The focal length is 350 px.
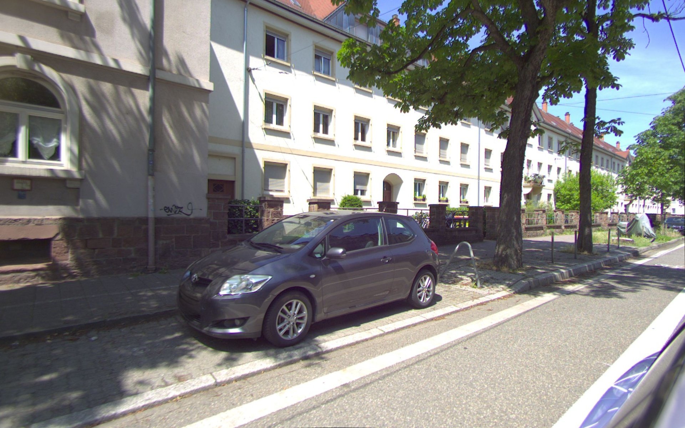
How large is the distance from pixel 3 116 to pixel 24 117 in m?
0.29

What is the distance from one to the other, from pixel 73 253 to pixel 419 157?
776 inches

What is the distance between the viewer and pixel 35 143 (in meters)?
6.49

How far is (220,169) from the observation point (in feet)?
47.8

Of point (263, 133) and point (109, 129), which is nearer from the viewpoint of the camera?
point (109, 129)

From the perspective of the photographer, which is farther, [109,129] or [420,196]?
[420,196]

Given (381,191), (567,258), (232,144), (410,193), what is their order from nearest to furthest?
(567,258) → (232,144) → (381,191) → (410,193)

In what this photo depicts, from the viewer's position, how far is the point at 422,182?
2354 cm

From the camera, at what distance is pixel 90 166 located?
267 inches

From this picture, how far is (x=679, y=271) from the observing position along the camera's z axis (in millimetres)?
9659

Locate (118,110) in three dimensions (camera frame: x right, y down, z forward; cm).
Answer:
(-439, -191, 709)

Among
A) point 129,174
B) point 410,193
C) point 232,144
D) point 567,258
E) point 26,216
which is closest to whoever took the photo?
point 26,216

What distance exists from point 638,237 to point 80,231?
73.2ft

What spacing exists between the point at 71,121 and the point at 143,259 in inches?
112

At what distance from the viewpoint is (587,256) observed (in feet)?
38.6

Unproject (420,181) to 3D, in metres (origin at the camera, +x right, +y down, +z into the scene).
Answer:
(5.48, -1.83, 23.40)

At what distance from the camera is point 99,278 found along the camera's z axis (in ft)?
21.5

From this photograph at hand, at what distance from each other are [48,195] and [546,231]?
23052mm

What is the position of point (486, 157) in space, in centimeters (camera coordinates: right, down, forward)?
(1212, -411, 2890)

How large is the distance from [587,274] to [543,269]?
170cm

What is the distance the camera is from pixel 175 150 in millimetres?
7768

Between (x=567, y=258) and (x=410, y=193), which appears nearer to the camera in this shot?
(x=567, y=258)

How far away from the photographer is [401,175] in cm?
2187
